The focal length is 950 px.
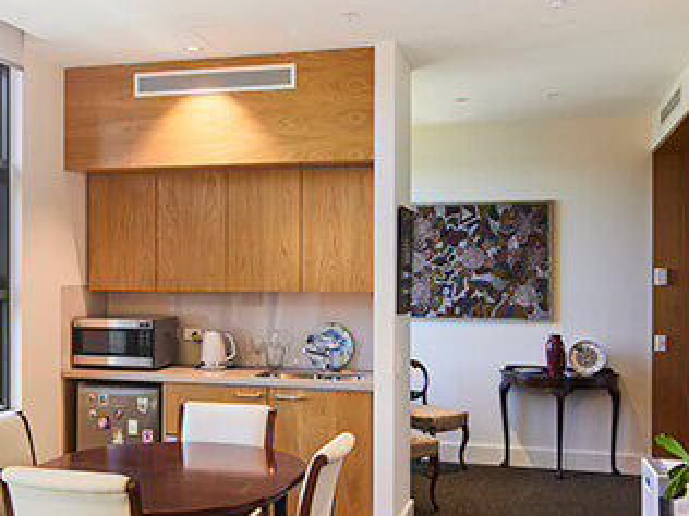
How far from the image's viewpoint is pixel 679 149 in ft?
22.4

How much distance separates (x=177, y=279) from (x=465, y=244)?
275 cm

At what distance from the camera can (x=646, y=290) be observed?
23.3 ft

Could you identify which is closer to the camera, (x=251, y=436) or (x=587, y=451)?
(x=251, y=436)

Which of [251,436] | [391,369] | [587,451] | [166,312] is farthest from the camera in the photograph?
[587,451]

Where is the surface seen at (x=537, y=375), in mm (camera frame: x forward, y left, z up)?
(6959, -1360, -860)

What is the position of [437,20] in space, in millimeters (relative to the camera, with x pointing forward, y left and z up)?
(4522, -402, 1074)

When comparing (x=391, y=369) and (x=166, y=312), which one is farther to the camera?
(x=166, y=312)

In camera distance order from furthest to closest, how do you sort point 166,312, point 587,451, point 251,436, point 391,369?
point 587,451
point 166,312
point 391,369
point 251,436

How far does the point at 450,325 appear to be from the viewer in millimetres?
7464

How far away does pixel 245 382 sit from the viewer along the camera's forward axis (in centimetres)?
503

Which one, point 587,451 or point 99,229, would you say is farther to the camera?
point 587,451

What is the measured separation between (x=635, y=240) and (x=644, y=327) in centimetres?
63

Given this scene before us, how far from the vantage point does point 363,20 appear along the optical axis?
4.51 m

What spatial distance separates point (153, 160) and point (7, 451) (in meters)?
2.11

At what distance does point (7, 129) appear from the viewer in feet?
15.8

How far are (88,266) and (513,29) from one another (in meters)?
2.69

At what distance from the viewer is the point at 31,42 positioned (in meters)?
4.84

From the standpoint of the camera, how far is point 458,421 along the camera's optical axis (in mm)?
6403

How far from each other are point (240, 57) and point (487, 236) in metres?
2.93

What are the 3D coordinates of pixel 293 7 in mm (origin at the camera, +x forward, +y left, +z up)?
(4293, 243, 1096)

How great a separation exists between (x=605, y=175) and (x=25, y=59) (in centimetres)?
426

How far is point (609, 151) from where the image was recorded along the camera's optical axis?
723 centimetres
